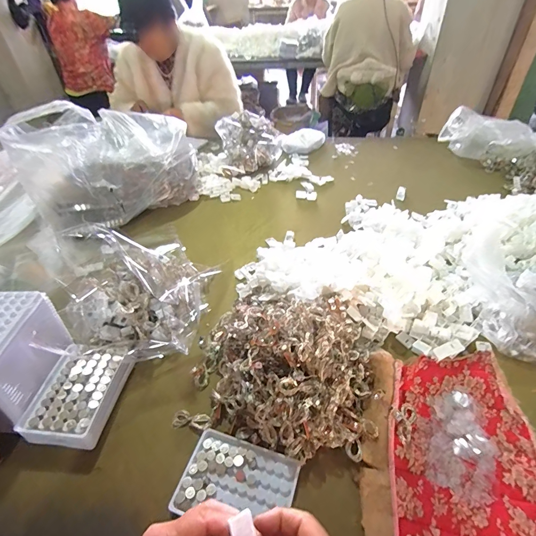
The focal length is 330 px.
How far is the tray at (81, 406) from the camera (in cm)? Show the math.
Opposite edges: (95, 350), (50, 445)
Actual size ≈ 14.5 cm
Apparent size = √((95 - 50)² + (445 - 350)²) = 105 px
Depth = focal length · actual size / apparent size = 330 · 14.5 / 105 = 45.6 cm
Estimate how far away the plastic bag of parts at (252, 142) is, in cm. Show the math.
Opposite edges: (240, 112), (261, 169)
Actual size ≈ 18.6 cm
Apparent size = √((261 - 240)² + (169 - 112)²) = 61 px
Depth = focal length · actual size / apparent size = 330 · 18.6 / 61 = 100.6 cm
